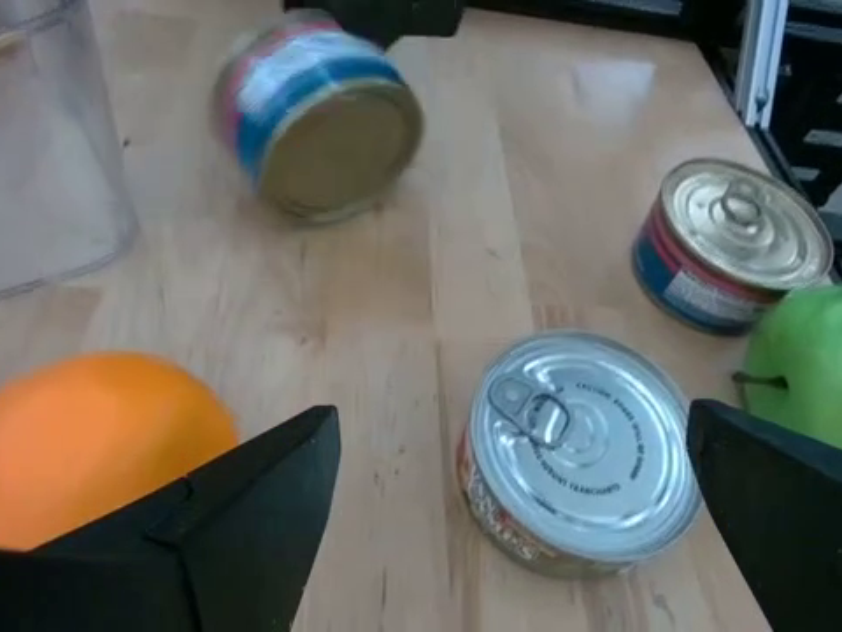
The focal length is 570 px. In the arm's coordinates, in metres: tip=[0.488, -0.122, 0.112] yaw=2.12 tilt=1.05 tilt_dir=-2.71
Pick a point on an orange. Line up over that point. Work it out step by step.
Orange: at (71, 441)
Going straight down, the gripper lands at: (426, 577)
Error right in the image ≈ -0.097 m
Error up in the image ≈ 0.009 m
Image right, in the arm's axes = (cos(yaw), sin(yaw)) = (cos(2.12), sin(2.12)) = (-0.522, 0.853)
Image up, in the arm's axes = (-sin(yaw), cos(yaw)) = (-0.853, -0.522)
Move = error right × image right + error up × image up = -0.097 × (-0.522, 0.853) + 0.009 × (-0.853, -0.522) = (0.043, -0.087) m
Goal = tip + move = (0.488, -0.122) + (0.043, -0.087) = (0.531, -0.209) m
Length of the move = √(0.043² + (-0.087)²) = 0.097 m
Lined up to begin with (within 0.02 m)? 0.097 ≥ 0.02, so no
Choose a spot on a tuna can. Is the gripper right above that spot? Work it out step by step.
Tuna can: at (577, 481)
Going straight down, the gripper lands at: (426, 577)
Error right in the image ≈ 0.044 m
Error up in the image ≈ 0.024 m
Image right, in the arm's axes = (cos(yaw), sin(yaw)) = (cos(2.12), sin(2.12)) = (-0.522, 0.853)
Image up, in the arm's axes = (-sin(yaw), cos(yaw)) = (-0.853, -0.522)
Move = error right × image right + error up × image up = 0.044 × (-0.522, 0.853) + 0.024 × (-0.853, -0.522) = (-0.043, 0.025) m
Goal = tip + move = (0.488, -0.122) + (-0.043, 0.025) = (0.445, -0.097) m
Length of the move = √((-0.043)² + 0.025²) = 0.050 m
Lined up (within 0.02 m)? 0.050 ≥ 0.02, so no
